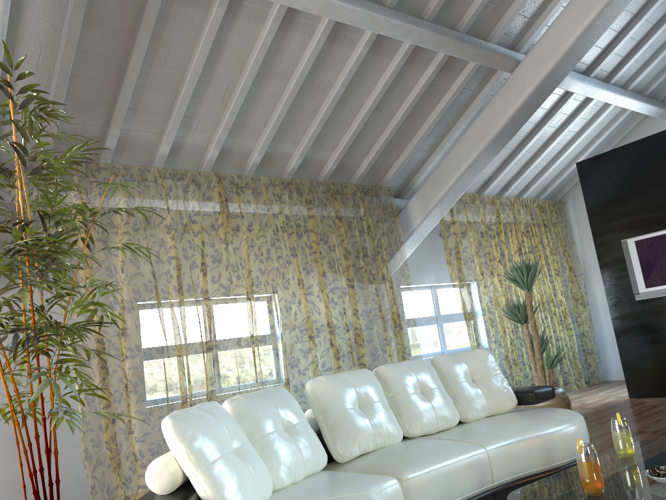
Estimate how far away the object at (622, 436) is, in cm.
239.4
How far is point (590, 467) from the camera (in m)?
1.95
